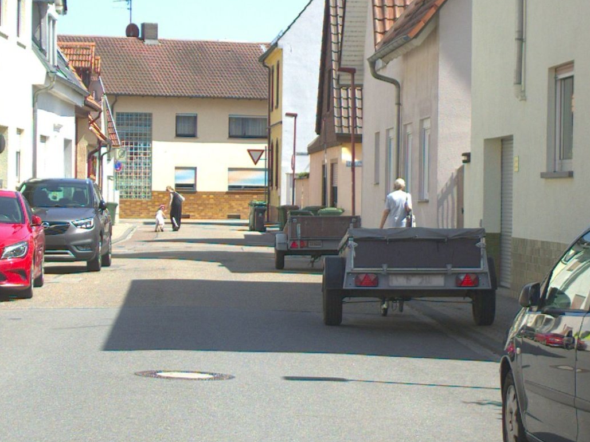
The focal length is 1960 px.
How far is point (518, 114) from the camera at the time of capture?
1073 inches

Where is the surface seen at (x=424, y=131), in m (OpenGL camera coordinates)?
(2.54, 1.75, -38.59)

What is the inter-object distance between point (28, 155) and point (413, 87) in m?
9.01

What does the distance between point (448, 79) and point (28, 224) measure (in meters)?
11.0

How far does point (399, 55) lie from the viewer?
123ft

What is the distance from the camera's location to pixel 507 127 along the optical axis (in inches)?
1109

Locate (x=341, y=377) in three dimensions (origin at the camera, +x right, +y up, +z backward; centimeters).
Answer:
(37, -124, -1562)

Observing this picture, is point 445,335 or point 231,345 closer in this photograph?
point 231,345

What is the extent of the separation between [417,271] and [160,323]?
2784 millimetres

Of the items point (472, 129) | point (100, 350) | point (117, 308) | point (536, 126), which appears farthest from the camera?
point (472, 129)

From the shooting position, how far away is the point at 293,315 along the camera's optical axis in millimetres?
22789

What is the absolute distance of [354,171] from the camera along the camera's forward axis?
54349mm

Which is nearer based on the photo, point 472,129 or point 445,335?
point 445,335

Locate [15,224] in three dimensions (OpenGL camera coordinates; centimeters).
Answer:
(-368, -4, -2577)

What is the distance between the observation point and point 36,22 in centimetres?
4404

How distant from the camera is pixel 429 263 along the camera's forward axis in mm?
20245

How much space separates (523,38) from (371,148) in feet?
88.2

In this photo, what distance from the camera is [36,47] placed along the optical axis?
146ft

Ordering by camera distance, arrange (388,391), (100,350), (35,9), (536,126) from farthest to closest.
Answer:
(35,9) → (536,126) → (100,350) → (388,391)

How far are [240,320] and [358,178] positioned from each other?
32196 mm

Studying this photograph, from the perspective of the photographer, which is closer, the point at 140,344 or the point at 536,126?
the point at 140,344

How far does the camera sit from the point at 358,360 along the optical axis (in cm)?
1725

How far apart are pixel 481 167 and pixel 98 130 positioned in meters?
31.0
